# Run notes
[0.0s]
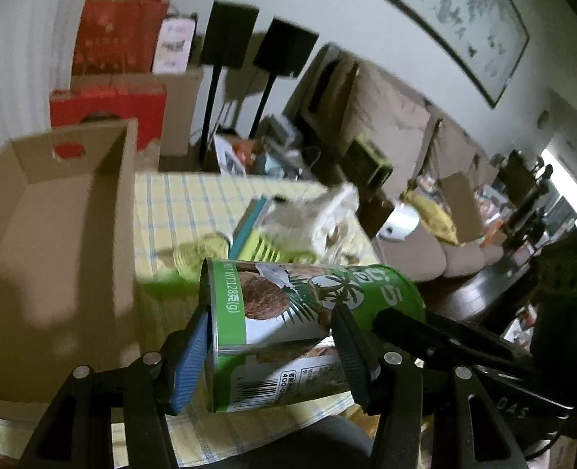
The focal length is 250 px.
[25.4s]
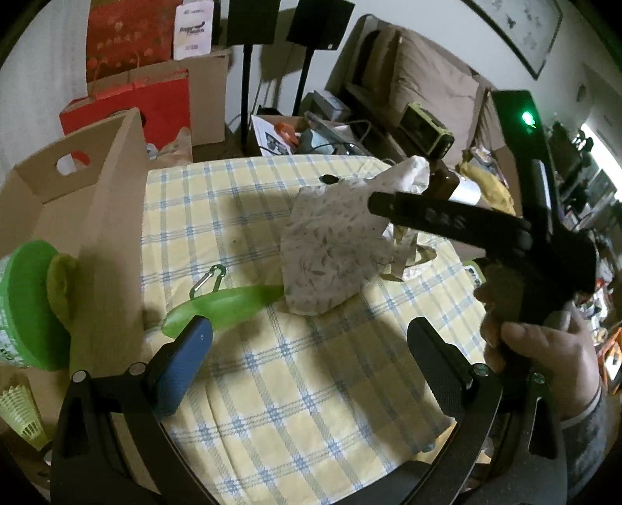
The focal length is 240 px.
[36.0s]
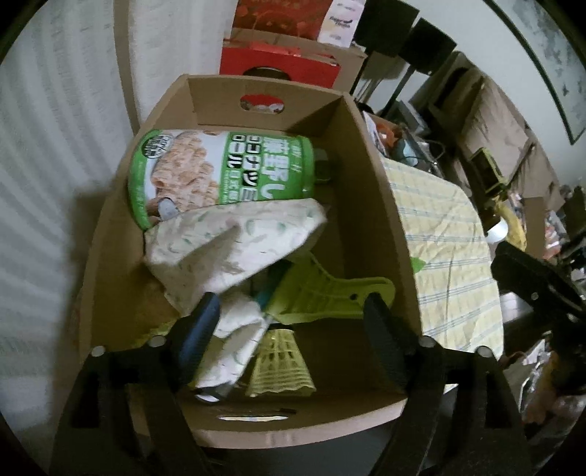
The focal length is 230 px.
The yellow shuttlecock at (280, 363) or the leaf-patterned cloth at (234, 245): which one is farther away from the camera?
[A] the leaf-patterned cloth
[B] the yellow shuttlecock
[B]
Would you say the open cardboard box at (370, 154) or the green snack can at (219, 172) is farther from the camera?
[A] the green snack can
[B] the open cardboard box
[B]
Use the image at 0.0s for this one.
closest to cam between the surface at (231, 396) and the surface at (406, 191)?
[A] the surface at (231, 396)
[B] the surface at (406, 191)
[A]
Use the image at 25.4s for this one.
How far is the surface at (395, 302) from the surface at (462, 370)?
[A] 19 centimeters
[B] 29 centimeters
[A]
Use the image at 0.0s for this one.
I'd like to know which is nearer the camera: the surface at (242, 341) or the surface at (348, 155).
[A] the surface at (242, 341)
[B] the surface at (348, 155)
[A]
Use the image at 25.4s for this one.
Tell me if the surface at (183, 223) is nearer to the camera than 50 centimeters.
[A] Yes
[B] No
[A]
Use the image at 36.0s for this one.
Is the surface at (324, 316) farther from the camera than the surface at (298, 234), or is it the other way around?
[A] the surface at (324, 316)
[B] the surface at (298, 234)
[A]
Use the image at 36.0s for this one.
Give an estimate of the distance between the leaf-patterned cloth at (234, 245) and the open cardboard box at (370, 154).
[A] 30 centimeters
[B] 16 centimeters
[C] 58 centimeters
[B]
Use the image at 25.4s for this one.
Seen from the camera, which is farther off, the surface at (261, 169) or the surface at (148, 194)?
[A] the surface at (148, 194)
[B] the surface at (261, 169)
[B]
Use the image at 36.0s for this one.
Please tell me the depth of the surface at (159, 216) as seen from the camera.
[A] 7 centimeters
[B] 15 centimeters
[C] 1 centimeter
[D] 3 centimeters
[B]
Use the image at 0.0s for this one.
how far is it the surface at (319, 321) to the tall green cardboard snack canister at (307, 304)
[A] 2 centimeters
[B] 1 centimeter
[B]
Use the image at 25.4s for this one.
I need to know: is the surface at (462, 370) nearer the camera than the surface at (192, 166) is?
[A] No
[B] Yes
[B]
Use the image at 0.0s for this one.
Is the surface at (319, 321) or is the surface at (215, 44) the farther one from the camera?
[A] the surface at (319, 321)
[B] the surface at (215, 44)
[B]
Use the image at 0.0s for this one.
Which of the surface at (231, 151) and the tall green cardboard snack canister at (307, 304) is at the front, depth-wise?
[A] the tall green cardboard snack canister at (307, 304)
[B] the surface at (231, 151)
[A]
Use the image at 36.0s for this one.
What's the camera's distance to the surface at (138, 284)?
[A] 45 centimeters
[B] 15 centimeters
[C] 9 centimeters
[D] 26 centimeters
[B]
